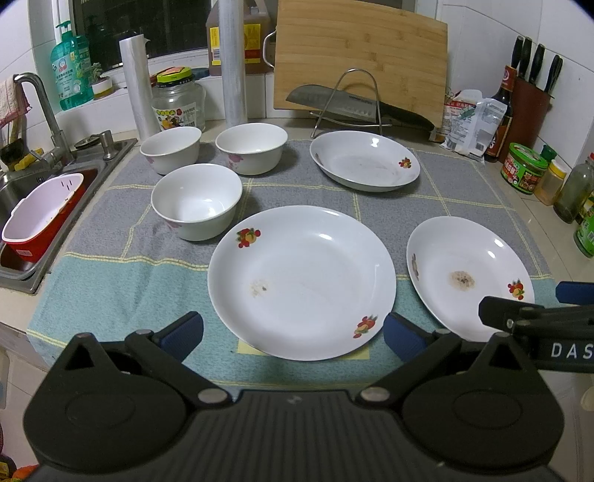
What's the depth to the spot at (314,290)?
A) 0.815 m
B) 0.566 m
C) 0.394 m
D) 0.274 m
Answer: D)
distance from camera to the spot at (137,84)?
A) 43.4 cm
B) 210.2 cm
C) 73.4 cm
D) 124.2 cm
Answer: A)
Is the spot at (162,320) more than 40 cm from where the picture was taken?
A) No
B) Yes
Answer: A)
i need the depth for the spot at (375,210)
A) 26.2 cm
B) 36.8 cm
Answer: B)
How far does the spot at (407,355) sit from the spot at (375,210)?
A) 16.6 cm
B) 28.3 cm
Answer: B)
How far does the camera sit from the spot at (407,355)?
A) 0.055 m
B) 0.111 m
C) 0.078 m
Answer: B)
